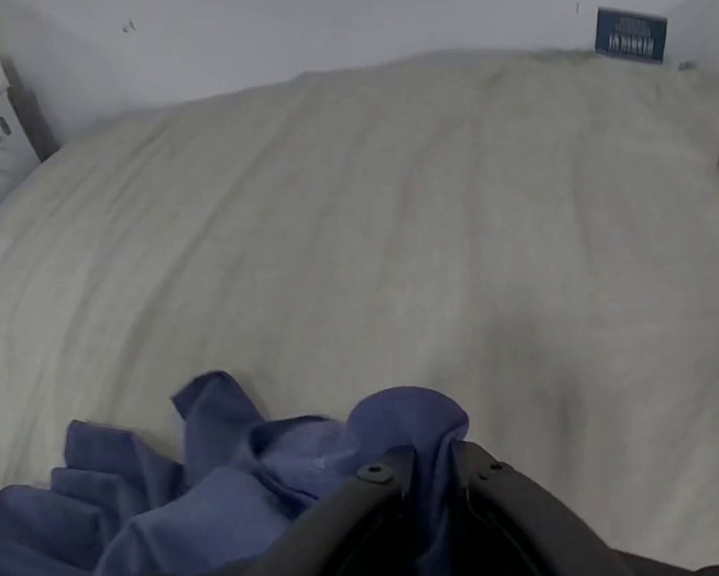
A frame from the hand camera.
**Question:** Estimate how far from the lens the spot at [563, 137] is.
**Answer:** 0.394 metres

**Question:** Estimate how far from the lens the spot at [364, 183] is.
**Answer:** 0.406 metres

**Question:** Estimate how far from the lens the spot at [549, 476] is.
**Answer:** 0.186 metres

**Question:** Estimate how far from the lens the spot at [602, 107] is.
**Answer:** 0.431 metres

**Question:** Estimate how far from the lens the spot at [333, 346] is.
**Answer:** 0.282 metres

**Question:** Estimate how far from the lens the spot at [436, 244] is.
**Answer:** 0.322 metres

